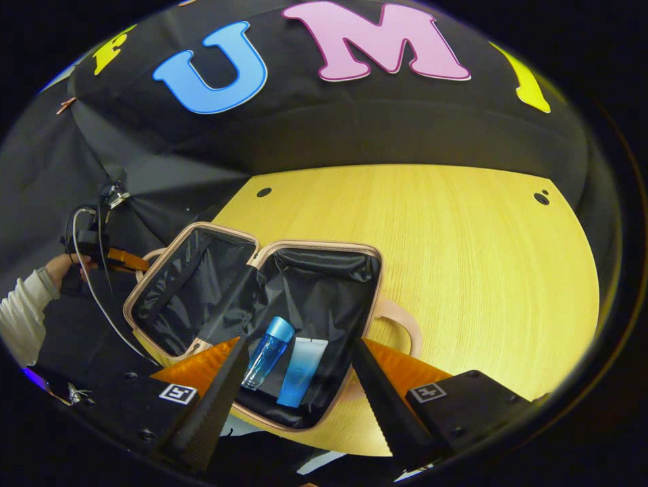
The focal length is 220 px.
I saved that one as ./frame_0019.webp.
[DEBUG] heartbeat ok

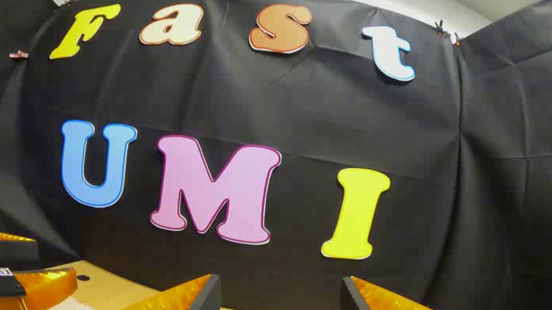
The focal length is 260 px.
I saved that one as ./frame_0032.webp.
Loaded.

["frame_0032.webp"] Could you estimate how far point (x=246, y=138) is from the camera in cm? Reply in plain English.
Close to 70.0 cm.

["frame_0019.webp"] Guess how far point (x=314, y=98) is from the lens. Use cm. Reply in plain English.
The camera is 43.6 cm from point (x=314, y=98).

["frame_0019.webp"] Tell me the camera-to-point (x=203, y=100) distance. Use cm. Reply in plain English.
The depth is 42.3 cm.

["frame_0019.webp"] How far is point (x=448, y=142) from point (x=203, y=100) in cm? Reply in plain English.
Around 71.1 cm.

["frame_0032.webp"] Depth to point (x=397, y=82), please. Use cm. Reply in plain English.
I'd say 73.2 cm.

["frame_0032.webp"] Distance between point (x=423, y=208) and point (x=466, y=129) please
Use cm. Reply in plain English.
Roughly 36.7 cm in a straight line.

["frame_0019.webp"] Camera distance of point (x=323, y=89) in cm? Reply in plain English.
40.8 cm or so.

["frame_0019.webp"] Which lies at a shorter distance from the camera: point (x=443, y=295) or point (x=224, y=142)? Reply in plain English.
It looks like point (x=443, y=295) is nearer.

